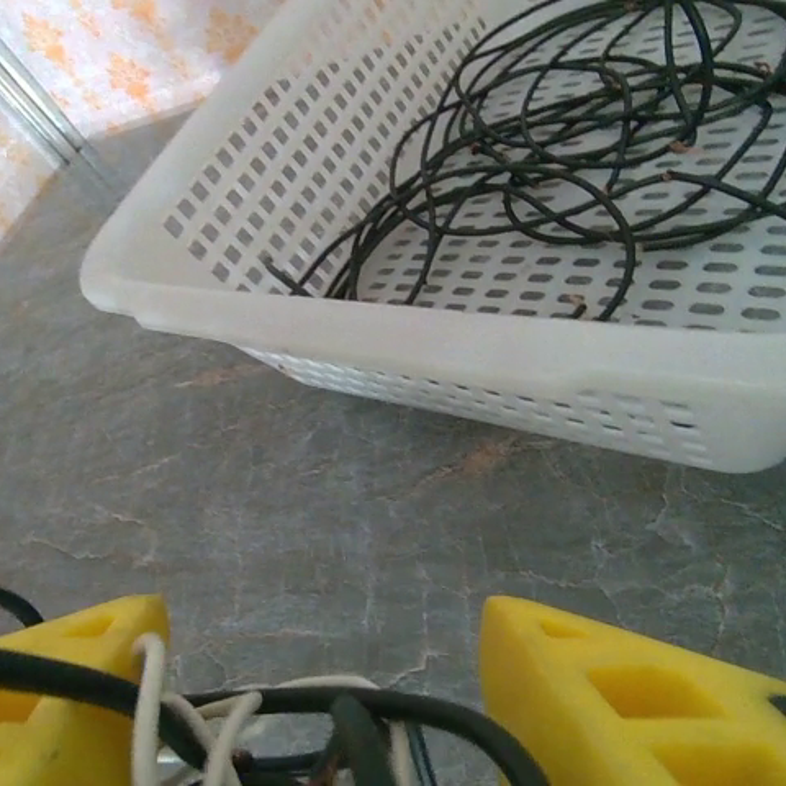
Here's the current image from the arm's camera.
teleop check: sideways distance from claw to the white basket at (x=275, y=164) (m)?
0.023 m left.
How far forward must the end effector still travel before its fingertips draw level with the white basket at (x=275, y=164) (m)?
0.243 m.
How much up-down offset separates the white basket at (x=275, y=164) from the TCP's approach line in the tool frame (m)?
0.036 m up.
